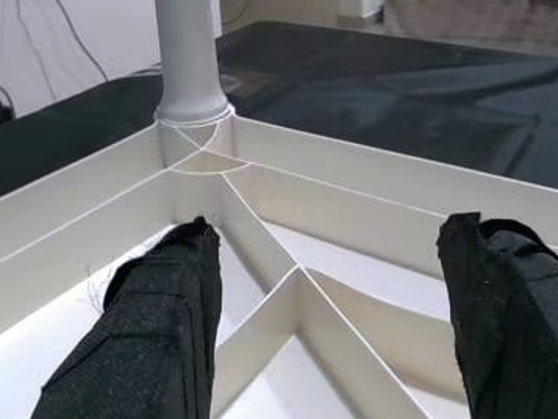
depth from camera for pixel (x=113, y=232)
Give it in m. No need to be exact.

0.31

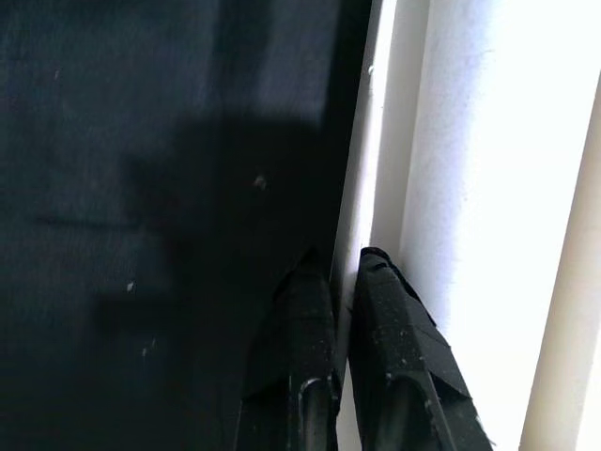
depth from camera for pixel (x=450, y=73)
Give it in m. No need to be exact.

0.08

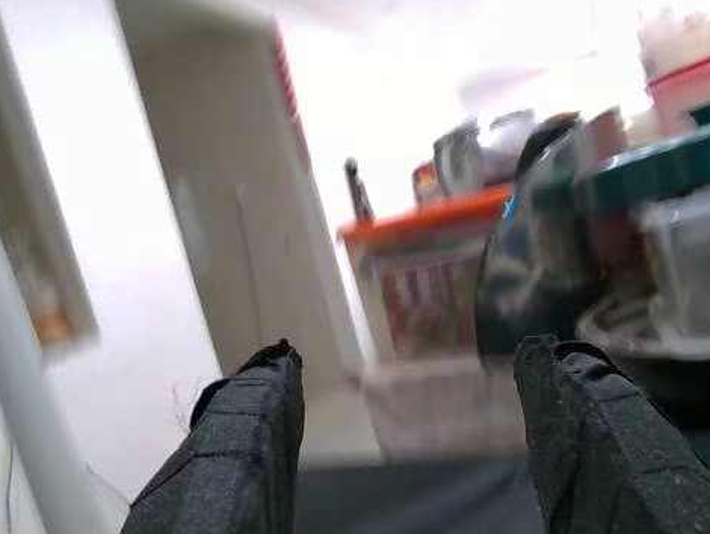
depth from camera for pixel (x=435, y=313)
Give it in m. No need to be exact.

1.09

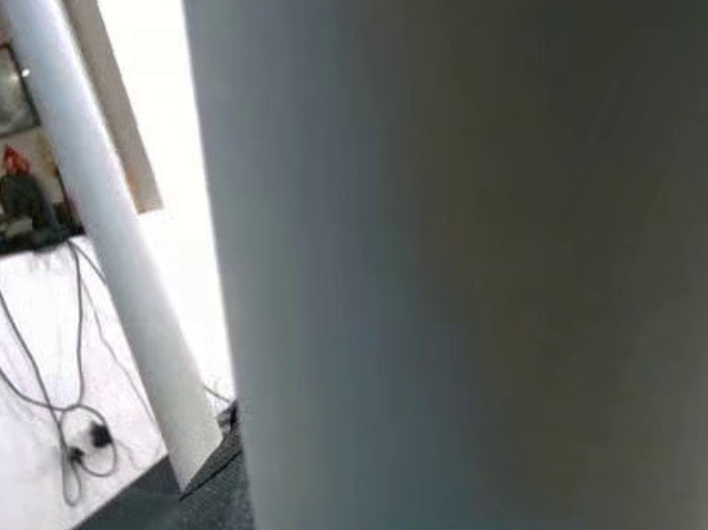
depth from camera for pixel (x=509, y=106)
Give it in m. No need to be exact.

0.04

